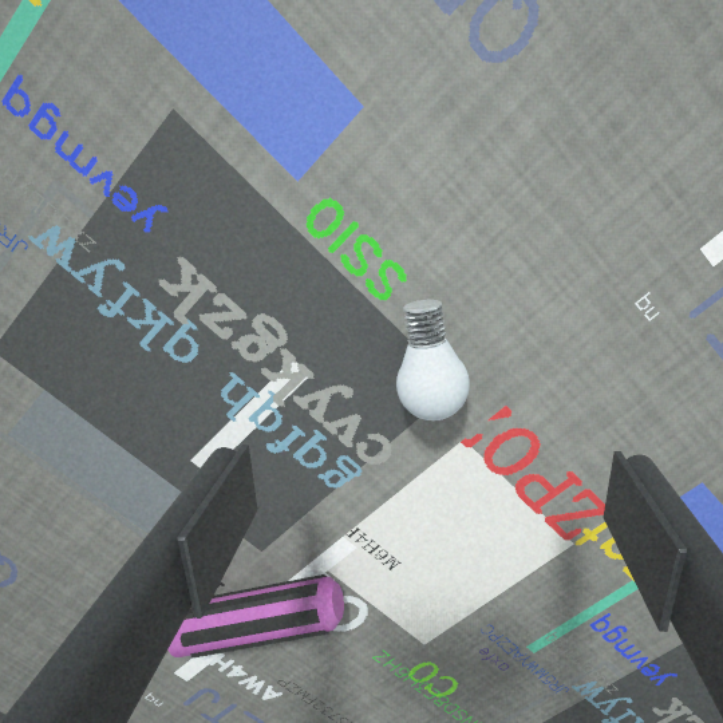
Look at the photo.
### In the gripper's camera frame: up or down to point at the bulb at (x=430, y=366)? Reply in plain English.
Looks like up.

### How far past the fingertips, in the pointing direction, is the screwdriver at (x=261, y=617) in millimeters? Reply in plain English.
The screwdriver at (x=261, y=617): 34 millimeters.

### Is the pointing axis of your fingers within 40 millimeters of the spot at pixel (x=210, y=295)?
no

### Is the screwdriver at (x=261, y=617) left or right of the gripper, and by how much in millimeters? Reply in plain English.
62 millimeters left, more or less.

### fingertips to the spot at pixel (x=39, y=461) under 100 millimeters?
no

